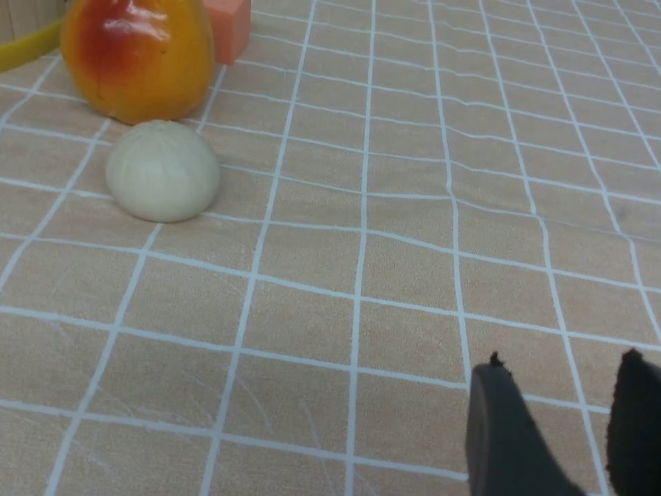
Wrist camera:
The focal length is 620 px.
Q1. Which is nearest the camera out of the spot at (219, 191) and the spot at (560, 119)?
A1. The spot at (219, 191)

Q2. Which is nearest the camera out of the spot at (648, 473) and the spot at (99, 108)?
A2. The spot at (648, 473)

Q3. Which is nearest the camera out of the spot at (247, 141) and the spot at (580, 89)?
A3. The spot at (247, 141)

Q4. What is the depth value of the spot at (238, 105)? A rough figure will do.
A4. Roughly 15 inches

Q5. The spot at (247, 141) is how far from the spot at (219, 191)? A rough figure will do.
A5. Roughly 2 inches

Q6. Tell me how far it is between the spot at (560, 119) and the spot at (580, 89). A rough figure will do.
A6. Roughly 2 inches

